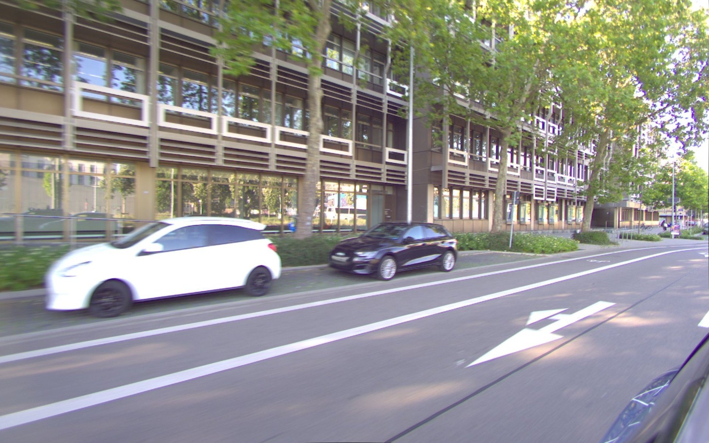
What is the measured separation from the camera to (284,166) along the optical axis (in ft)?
60.9

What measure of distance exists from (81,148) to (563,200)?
39410 mm

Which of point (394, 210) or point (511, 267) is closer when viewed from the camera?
point (511, 267)

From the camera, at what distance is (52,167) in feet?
41.7

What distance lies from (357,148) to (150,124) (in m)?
11.4

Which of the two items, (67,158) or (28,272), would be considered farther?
(67,158)

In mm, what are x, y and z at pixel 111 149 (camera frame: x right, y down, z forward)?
(-8896, -2437, 13696)

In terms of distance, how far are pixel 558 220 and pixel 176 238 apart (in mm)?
35724

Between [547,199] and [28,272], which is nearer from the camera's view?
[28,272]

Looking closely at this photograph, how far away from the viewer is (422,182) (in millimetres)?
22577

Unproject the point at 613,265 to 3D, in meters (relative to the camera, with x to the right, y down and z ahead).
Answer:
(8.75, 1.56, 12.17)

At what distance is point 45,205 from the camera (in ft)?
41.4

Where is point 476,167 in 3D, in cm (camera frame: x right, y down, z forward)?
(899, -342, 2591)

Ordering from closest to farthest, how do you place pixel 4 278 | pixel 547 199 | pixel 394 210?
1. pixel 4 278
2. pixel 394 210
3. pixel 547 199

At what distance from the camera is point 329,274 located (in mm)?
9616

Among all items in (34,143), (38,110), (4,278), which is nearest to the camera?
(4,278)

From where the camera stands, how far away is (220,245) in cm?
667

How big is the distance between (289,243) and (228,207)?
2075cm

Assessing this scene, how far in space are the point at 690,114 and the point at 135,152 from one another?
3066 cm

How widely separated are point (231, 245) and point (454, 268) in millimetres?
7099

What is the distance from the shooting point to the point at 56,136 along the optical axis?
38.8 feet

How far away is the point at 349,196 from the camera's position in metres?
27.7

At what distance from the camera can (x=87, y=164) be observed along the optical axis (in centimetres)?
1378
